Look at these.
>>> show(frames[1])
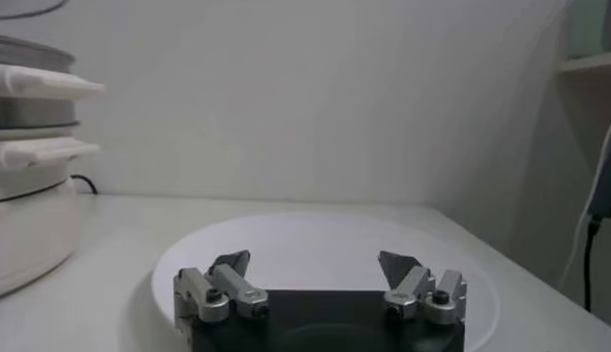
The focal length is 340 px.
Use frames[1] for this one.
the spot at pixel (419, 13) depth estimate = 23.8 inches
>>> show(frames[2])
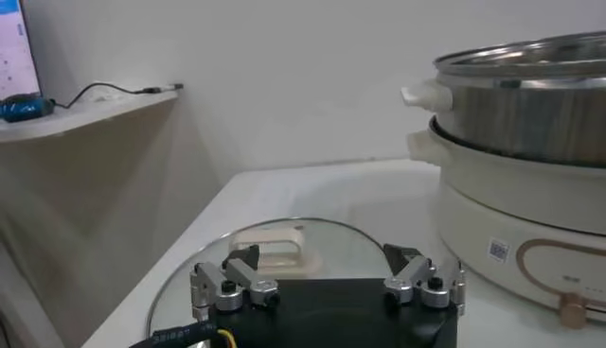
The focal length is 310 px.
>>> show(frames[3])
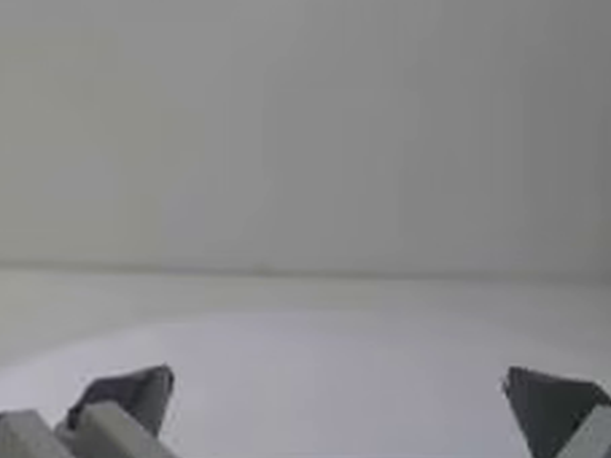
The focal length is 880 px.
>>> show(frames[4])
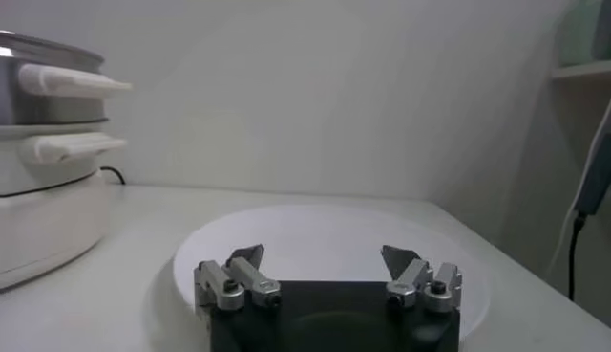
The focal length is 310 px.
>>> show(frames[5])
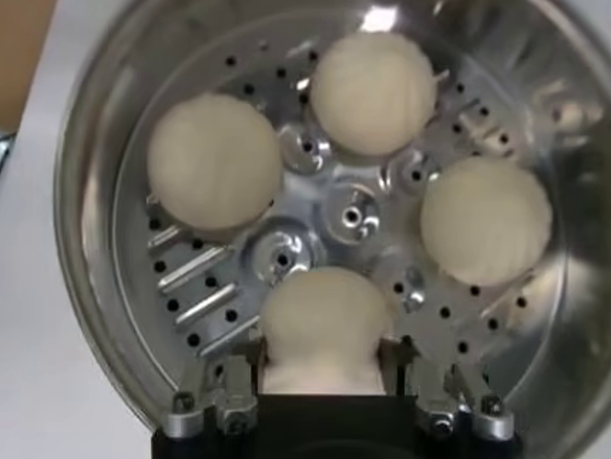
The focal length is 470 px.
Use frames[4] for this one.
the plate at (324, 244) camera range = 16.4 inches
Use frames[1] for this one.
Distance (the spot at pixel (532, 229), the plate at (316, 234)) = 20.6 inches
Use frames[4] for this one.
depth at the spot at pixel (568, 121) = 25.6 inches
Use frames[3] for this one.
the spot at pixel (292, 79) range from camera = 24.1 inches
